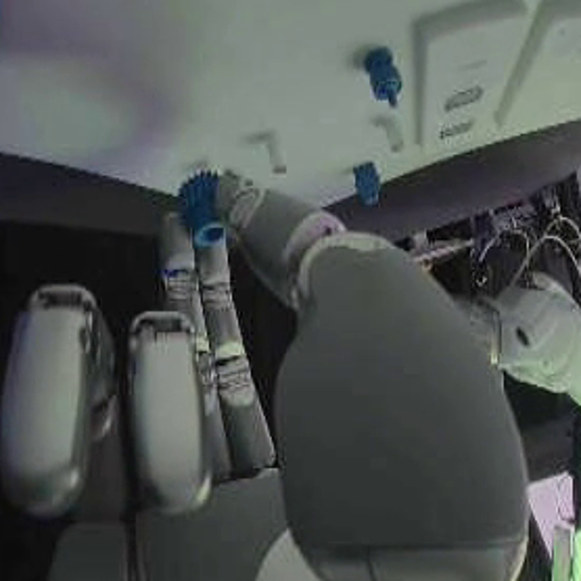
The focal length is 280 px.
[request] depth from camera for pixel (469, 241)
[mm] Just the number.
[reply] 1327
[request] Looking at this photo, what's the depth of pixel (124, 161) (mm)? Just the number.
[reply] 125
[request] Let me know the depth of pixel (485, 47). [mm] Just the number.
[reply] 96
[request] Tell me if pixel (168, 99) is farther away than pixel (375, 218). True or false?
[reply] false
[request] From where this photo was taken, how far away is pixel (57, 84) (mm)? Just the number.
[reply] 69
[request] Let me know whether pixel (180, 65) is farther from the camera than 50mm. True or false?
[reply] true
